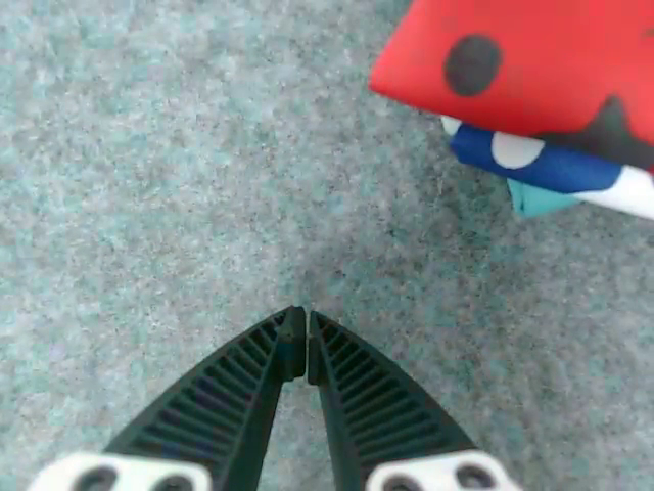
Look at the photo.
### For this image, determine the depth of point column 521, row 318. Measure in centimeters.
It's 13.5 centimeters away.

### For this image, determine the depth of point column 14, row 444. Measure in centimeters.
It's 13.9 centimeters away.

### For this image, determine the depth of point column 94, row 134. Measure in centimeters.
It's 14.8 centimeters away.

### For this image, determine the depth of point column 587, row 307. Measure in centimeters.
It's 13.4 centimeters away.

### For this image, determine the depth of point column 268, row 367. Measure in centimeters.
It's 10.6 centimeters away.

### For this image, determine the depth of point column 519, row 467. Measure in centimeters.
It's 13.0 centimeters away.

